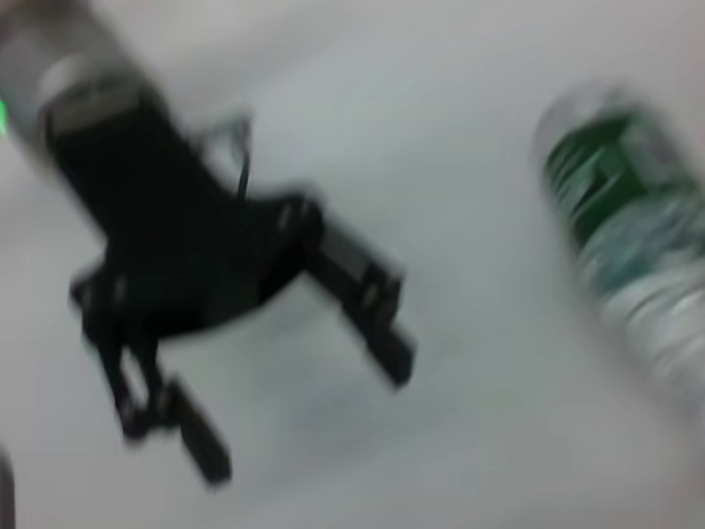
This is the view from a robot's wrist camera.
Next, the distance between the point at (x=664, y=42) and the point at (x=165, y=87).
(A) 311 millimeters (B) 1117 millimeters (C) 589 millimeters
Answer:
(A)
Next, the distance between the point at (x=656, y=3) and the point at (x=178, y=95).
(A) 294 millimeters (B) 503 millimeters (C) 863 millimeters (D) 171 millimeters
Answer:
(A)
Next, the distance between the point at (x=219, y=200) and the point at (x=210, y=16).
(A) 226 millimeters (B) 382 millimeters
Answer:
(B)
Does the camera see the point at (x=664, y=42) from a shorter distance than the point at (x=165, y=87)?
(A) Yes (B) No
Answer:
(A)
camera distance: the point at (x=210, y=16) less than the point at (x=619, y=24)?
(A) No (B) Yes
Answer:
(A)
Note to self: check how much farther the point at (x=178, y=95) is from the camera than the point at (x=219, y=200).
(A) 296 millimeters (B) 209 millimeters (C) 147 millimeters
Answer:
(A)
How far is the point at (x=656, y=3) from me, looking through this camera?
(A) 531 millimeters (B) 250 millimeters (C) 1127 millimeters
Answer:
(A)
